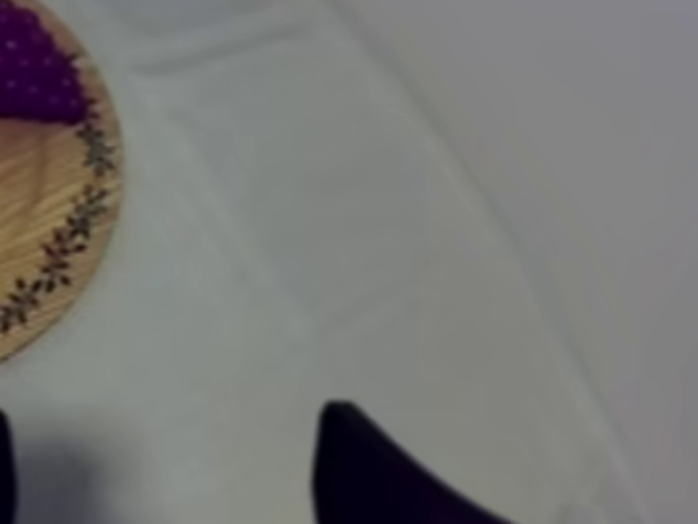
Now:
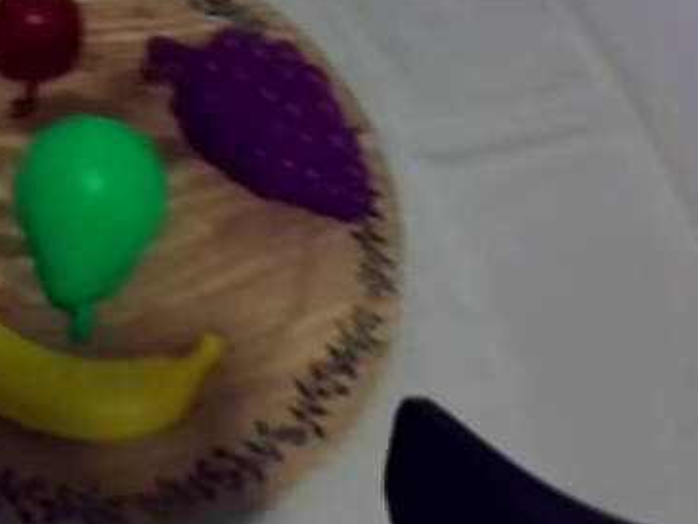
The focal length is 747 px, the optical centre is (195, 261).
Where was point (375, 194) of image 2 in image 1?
[92, 100]
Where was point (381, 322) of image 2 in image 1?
[106, 193]
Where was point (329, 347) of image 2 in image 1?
[67, 217]
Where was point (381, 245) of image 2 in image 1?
[100, 138]
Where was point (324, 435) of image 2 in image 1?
[69, 282]
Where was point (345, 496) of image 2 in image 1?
[102, 334]
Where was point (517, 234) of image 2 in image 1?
[227, 117]
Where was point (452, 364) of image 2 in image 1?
[180, 222]
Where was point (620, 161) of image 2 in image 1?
[326, 50]
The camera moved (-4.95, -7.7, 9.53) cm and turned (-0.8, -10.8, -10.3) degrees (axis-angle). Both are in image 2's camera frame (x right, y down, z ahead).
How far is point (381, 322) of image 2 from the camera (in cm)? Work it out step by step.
Same point in image 1: (106, 193)
Lens distortion: small
Without the rotation = (106, 193) rotated by (0.8, 10.8, 10.3) degrees = (261, 181)
Shift in y = 181 − 322 = -141 px
Pixels from centre = 181 − 261 = -80 px
Depth = (focal length × move down − pixels from centre × move ahead) ÷ shift = (747 × (-7.7) − (-80) × 9.53) ÷ (-141) = (-5751.9 − (-762.4)) ÷ (-141) = -4989.5 ÷ (-141) = 35.4 cm
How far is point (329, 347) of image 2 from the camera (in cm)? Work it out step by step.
Same point in image 1: (67, 217)
Lens distortion: small
Without the rotation = (67, 217) rotated by (0.8, 10.8, 10.3) degrees = (219, 198)
Shift in y = 198 − 347 = -149 px
Pixels from centre = 198 − 261 = -63 px
Depth = (focal length × move down − pixels from centre × move ahead) ÷ shift = (747 × (-7.7) − (-63) × 9.53) ÷ (-149) = (-5751.9 − (-600.39)) ÷ (-149) = -5151.51 ÷ (-149) = 34.6 cm
